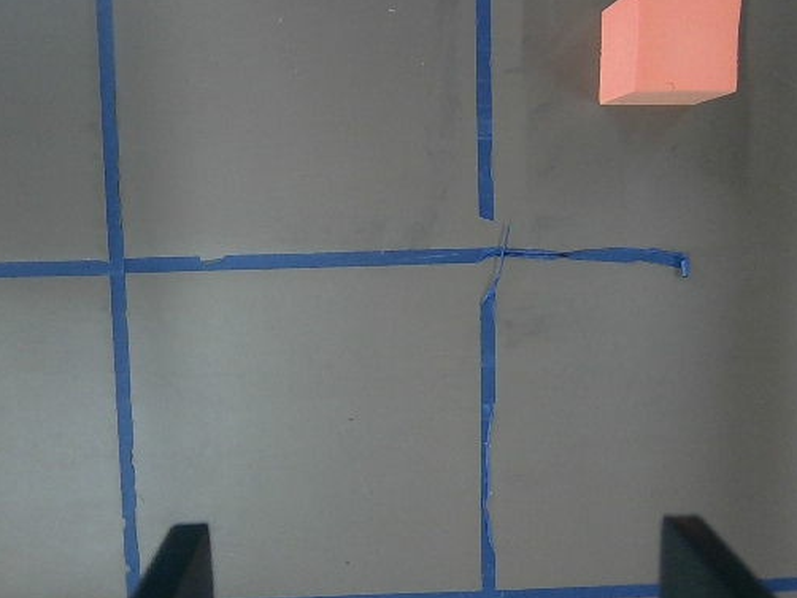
what depth is the orange block at
=> About 0.418 m
how do i move the hand so it points straight at the orange block, left/right and up/down
=> Right by 0.153 m, up by 0.164 m
